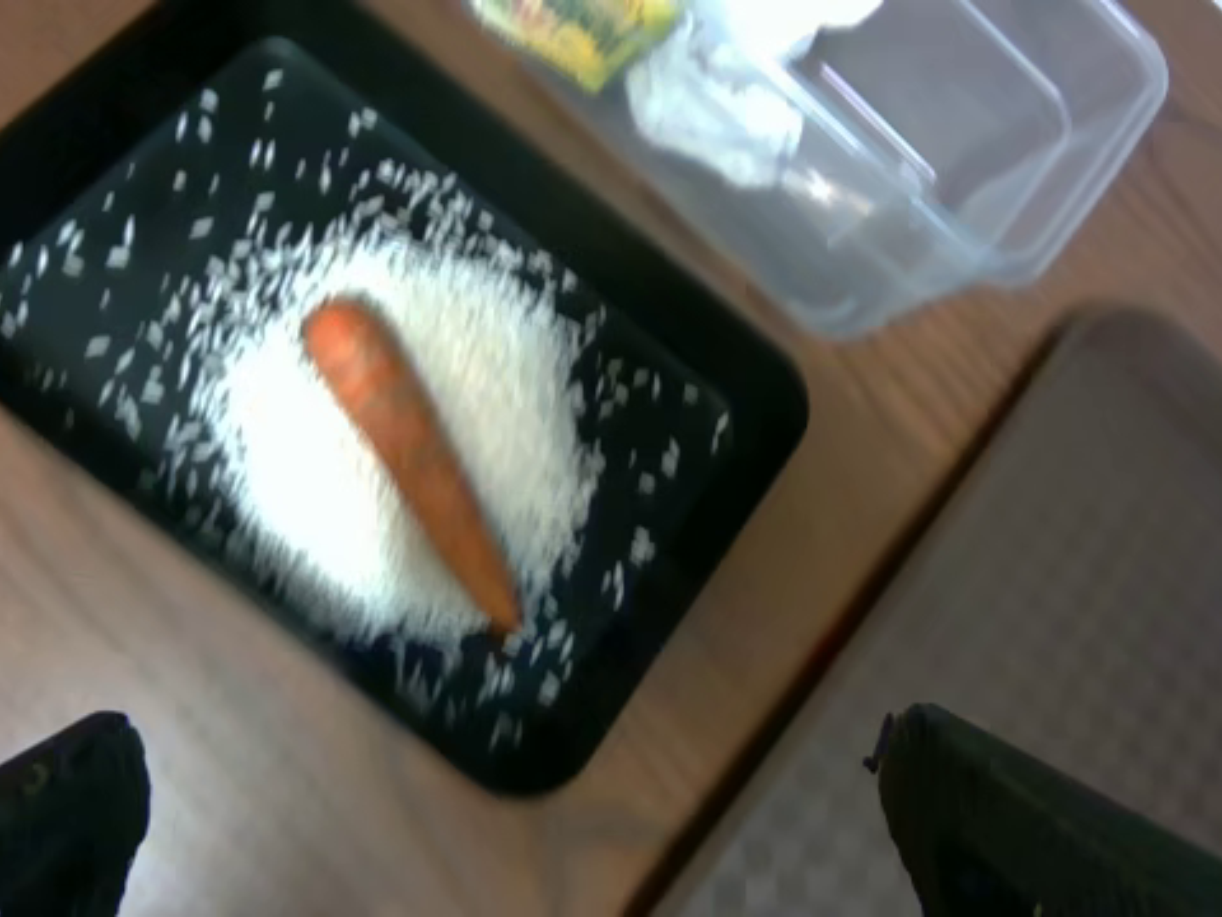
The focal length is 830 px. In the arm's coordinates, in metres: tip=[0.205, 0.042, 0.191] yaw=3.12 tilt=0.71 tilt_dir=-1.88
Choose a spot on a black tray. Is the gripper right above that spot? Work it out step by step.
Black tray: at (34, 177)
Going straight down, the gripper lands at: (368, 678)
Gap right in the picture: about -0.123 m
Gap up in the picture: about 0.168 m
Picture right, in the arm's axes = (cos(yaw), sin(yaw)) = (cos(3.12), sin(3.12)) = (-1.000, 0.022)
Picture up, in the arm's axes = (-sin(yaw), cos(yaw)) = (-0.022, -1.000)
Move = gap right * picture right + gap up * picture up = -0.123 * (-1.000, 0.022) + 0.168 * (-0.022, -1.000) = (0.119, -0.171) m
Goal = tip + move = (0.205, 0.042) + (0.119, -0.171) = (0.324, -0.129) m
Length of the move = sqrt(0.119^2 + (-0.171)^2) = 0.208 m
Lined up (within 0.02 m)? 0.208 >= 0.02, so no
